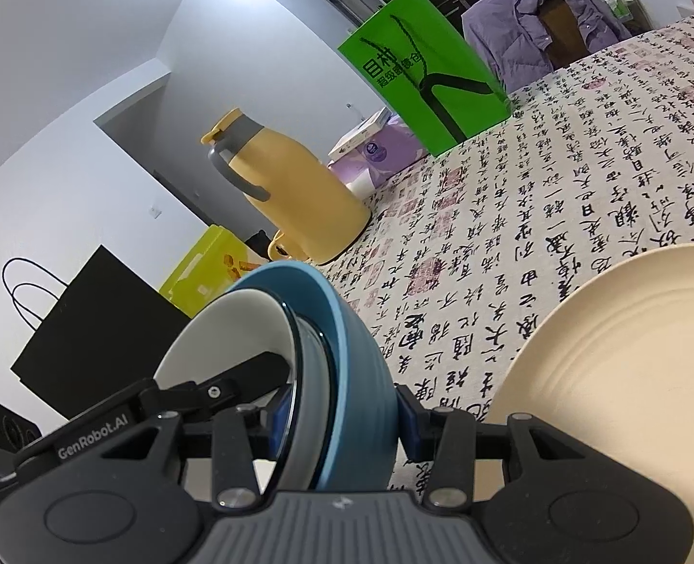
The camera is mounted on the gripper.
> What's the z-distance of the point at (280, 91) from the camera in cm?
284 centimetres
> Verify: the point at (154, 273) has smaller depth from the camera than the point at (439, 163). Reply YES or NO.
NO
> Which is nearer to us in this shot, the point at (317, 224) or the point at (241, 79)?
the point at (317, 224)
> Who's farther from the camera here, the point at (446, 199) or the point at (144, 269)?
the point at (144, 269)
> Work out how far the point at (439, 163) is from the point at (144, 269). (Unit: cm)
246 centimetres
